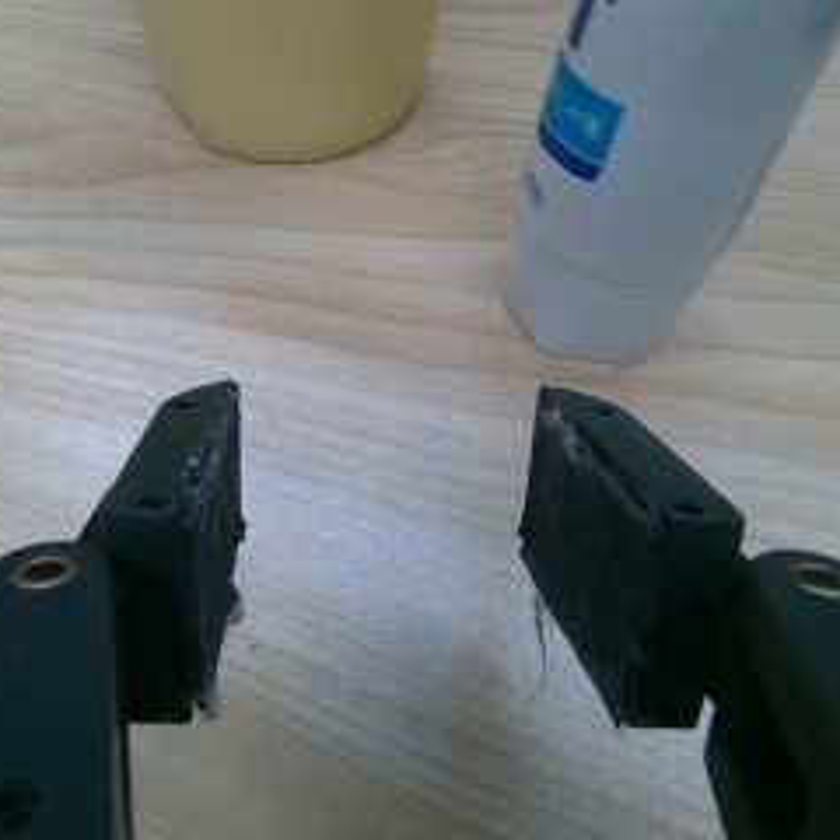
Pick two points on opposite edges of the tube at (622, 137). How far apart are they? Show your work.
Real size ≈ 3.5 cm
Edges: (546, 99), (749, 200)
Size in the image = sqrt((749 - 546)^2 + (200 - 99)^2) = 227 px
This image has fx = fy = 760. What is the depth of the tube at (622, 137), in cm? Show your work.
Distance from the camera = focal length * real size / size in the image = 760 * 3.5 / 227 = 11.7 cm
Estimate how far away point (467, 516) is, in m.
0.14
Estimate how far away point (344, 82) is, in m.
0.17
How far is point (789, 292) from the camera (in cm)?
16.4
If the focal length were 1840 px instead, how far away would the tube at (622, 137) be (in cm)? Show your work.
Distance from the camera = focal length * real size / size in the image = 1840 * 3.5 / 227 = 28.4 cm
